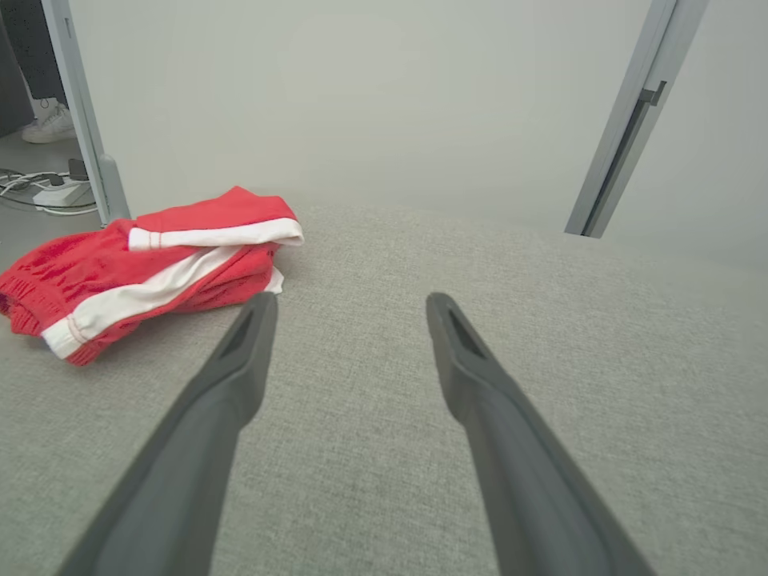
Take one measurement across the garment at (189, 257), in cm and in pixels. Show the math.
Actual size ≈ 18.6 cm
Edges: (10, 324), (296, 218)
Size in pixels = sqrt((296 - 10)^2 + (324 - 218)^2) = 305 px
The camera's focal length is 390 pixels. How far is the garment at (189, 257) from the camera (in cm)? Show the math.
Depth = focal length * actual size / size in pixels = 390 * 18.6 / 305 = 23.8 cm
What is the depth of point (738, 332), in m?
0.277
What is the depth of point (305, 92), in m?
0.678
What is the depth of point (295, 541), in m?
0.161
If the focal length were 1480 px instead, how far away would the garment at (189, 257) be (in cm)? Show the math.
Depth = focal length * actual size / size in pixels = 1480 * 18.6 / 305 = 90.3 cm
